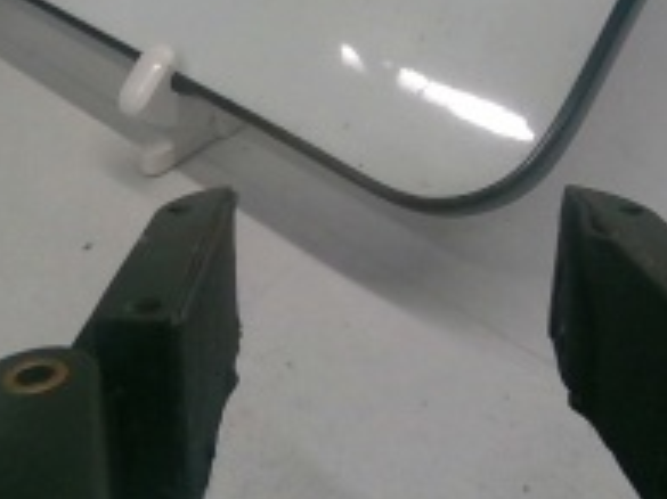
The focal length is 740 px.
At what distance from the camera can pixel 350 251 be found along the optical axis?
8.15 inches

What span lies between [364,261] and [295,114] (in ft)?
0.14

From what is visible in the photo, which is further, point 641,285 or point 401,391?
point 401,391

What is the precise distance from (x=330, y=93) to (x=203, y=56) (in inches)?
1.75

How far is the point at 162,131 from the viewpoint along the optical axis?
0.23 meters

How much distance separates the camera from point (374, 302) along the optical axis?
0.19 metres

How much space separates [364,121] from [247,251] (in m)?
0.05

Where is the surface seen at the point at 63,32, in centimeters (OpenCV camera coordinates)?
(-10.8, -8.7, 29.2)

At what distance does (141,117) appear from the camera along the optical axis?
21.2 centimetres

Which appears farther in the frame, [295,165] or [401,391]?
[295,165]

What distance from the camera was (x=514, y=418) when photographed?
0.558 feet

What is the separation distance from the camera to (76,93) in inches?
10.35

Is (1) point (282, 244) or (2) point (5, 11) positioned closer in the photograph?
(1) point (282, 244)

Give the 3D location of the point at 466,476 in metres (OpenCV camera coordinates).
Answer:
(0.028, 0.048, 0.162)

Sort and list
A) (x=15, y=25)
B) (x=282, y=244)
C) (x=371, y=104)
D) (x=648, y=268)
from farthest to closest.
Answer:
1. (x=15, y=25)
2. (x=282, y=244)
3. (x=371, y=104)
4. (x=648, y=268)

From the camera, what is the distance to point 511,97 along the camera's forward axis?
16.8cm

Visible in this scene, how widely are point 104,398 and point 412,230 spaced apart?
148mm

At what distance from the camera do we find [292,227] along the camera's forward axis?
21.4cm

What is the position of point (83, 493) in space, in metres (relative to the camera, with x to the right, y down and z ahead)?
(-0.019, 0.018, 0.057)

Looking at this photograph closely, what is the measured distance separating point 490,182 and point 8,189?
150mm

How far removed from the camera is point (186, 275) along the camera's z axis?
0.08m

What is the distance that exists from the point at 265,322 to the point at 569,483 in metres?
0.08

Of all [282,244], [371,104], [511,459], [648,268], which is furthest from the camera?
[282,244]
